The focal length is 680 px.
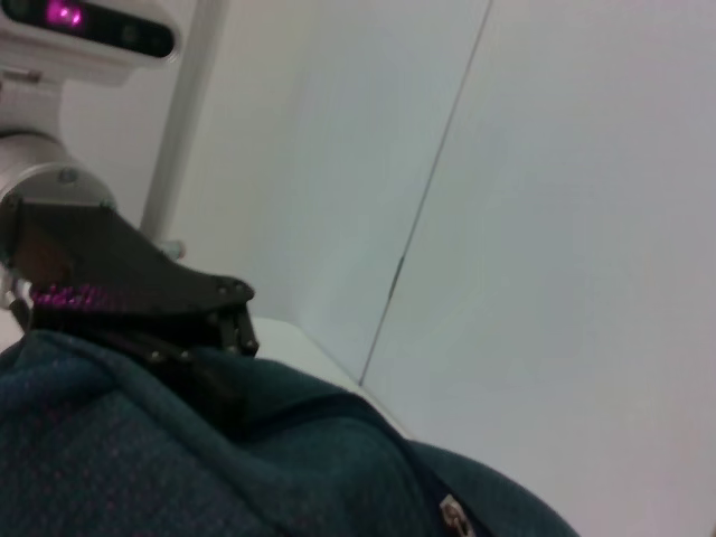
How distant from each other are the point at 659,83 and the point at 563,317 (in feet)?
0.598

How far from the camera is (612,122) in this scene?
0.512 m

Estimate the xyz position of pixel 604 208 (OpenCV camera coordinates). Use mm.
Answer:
(178, -46, 507)

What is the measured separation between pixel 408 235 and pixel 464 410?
0.188 m

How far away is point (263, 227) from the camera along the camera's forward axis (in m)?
0.945

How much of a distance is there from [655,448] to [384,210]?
0.370 m

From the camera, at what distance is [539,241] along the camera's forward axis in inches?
21.77

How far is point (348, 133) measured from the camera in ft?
2.632

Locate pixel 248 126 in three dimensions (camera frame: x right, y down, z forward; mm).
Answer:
(-176, -217, 1023)

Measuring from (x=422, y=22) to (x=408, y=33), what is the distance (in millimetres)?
21

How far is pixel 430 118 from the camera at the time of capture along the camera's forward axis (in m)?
0.686

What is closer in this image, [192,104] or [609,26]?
[609,26]

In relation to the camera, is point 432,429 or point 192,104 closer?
point 432,429

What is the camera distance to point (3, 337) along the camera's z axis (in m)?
0.577

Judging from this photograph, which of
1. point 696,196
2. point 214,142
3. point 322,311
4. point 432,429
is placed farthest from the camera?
point 214,142

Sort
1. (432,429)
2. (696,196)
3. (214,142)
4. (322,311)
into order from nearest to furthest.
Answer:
1. (696,196)
2. (432,429)
3. (322,311)
4. (214,142)

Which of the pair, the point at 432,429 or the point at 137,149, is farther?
the point at 137,149

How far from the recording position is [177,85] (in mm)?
1233

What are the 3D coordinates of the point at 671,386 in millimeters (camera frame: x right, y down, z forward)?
(201, 76, 450)

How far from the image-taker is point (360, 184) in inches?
30.22

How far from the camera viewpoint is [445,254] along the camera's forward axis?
64.0 centimetres

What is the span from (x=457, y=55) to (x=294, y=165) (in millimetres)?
304

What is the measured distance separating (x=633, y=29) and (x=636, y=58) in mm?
24
